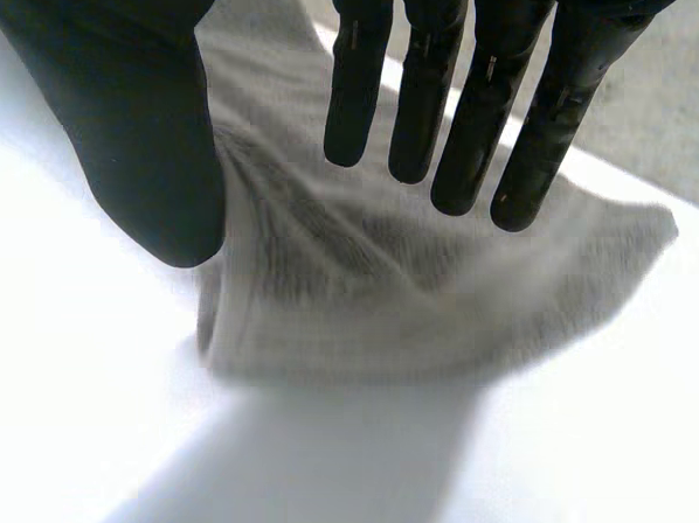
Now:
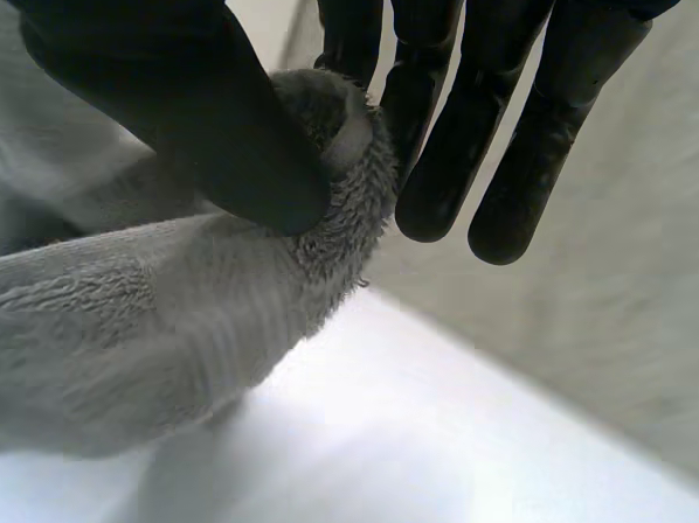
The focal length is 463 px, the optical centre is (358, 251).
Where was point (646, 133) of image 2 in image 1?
out of view
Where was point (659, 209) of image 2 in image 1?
out of view
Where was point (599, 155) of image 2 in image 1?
out of view
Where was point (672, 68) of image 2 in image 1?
out of view
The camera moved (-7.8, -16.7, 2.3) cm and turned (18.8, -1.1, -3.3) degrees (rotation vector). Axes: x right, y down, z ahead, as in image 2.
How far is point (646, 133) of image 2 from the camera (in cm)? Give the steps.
Same point in image 1: out of view, so can't triangulate
Depth by eye ≈ 55.9 cm
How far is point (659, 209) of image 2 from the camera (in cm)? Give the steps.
Same point in image 1: out of view, so can't triangulate
Depth by eye ≈ 55.5 cm
